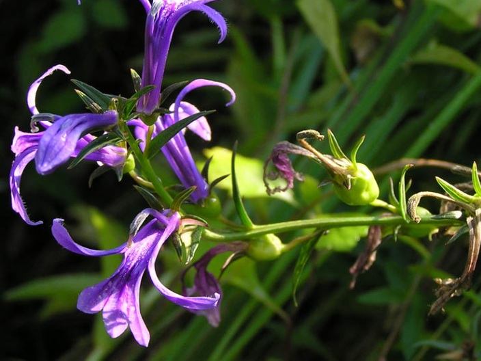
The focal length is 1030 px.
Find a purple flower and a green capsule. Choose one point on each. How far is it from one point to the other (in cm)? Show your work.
Purple flower: at (131, 277), depth ≈ 18.3 cm
Green capsule: at (358, 187), depth ≈ 19.2 cm
Difference in the image plane ≈ 4.4 cm
Depth difference = 19.2 - 18.3 = 0.9 cm
Total distance = √(difference in the image plane² + depth difference²) = √(4.4² + 0.9²) = 4.5 cm
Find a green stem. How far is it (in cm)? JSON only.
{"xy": [322, 224], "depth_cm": 19.1}
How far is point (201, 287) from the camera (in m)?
0.212
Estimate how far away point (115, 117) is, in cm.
18.1
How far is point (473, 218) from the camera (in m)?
0.184
